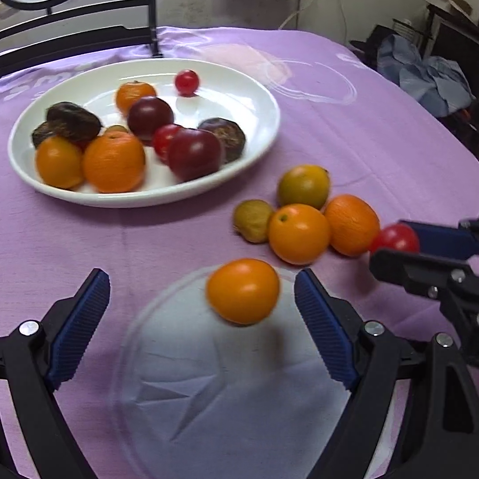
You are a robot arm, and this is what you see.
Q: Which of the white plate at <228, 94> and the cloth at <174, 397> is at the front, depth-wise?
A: the cloth
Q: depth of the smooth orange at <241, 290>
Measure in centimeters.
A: 12.7 centimeters
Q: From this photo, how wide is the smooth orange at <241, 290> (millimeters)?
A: 37 millimeters
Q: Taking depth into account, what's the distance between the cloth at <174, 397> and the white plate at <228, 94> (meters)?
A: 0.291 meters
